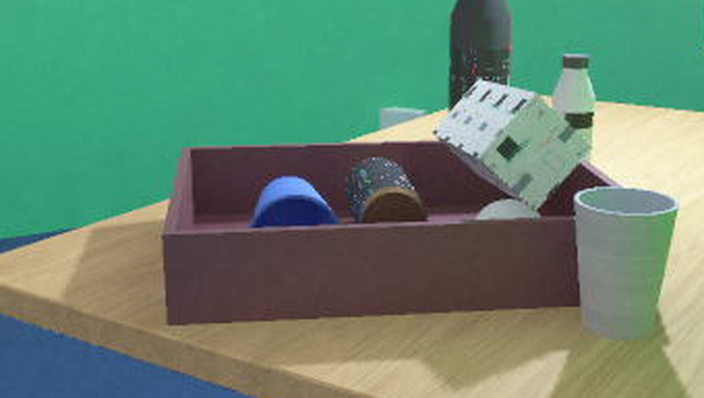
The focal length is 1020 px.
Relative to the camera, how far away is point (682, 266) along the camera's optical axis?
93.1cm

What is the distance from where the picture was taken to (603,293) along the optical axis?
765 millimetres

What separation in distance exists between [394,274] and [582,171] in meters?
0.274

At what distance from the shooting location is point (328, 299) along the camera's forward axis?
0.814 metres

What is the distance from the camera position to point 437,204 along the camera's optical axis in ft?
3.638

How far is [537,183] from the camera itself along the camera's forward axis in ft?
2.838

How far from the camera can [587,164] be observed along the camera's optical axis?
0.991 meters

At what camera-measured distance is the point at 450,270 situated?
0.818 meters

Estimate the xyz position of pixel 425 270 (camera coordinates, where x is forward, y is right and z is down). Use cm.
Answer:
(81.6, 5.9, 5.7)

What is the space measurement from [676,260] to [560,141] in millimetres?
185

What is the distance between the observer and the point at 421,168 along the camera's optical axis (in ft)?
3.596

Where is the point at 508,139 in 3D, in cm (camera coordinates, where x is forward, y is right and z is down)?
(85.6, 13.2, -4.9)
